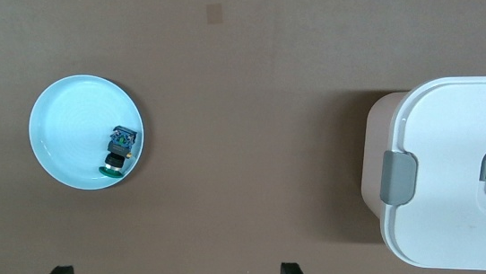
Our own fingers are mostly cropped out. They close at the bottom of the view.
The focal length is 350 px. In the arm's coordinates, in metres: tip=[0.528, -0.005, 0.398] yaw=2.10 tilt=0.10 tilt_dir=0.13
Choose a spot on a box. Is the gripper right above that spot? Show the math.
Box: pixel (442, 181)
Going straight down, the gripper lands at: (205, 131)
Offset right in the picture: about 0.284 m
Offset up in the picture: about -0.037 m
Picture right, in the arm's axes = (cos(yaw), sin(yaw)) = (cos(2.10), sin(2.10)) = (-0.505, 0.863)
Picture up, in the arm's axes = (-sin(yaw), cos(yaw)) = (-0.863, -0.505)
Move = offset right * picture right + offset up * picture up = 0.284 * (-0.505, 0.863) + (-0.037) * (-0.863, -0.505) = (-0.111, 0.264) m
Goal = tip + move = (0.528, -0.005) + (-0.111, 0.264) = (0.417, 0.259) m
Length of the move = sqrt((-0.111)^2 + 0.264^2) = 0.286 m
Lined up (within 0.02 m)? 0.286 >= 0.02, so no
